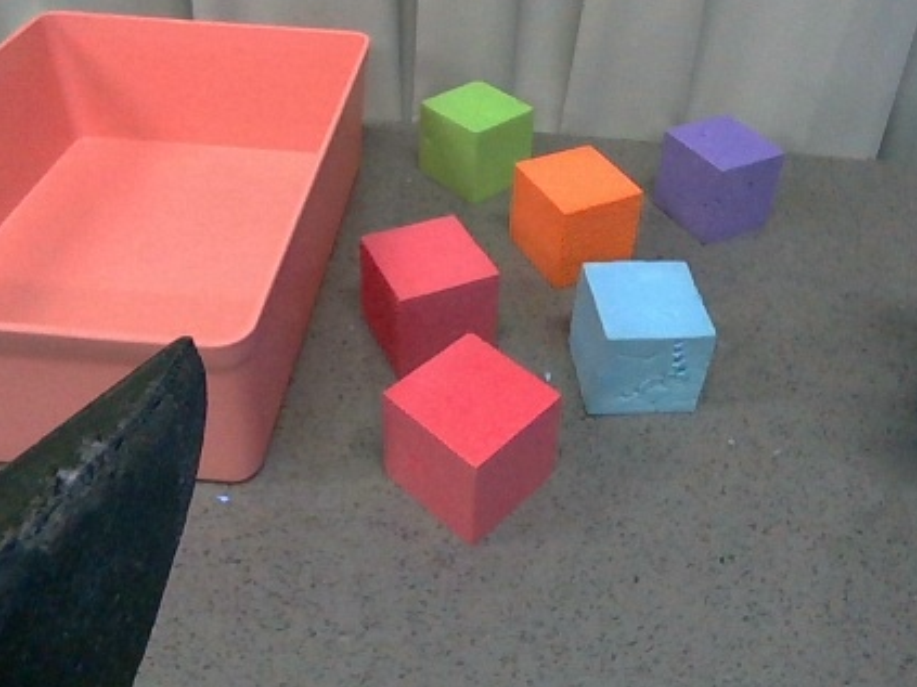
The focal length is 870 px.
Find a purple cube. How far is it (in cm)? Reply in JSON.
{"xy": [720, 170], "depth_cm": 56.8}
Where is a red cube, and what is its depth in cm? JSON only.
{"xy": [469, 417], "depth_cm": 38.1}
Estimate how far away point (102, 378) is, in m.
0.36
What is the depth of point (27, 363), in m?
0.36
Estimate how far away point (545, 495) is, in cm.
41.7
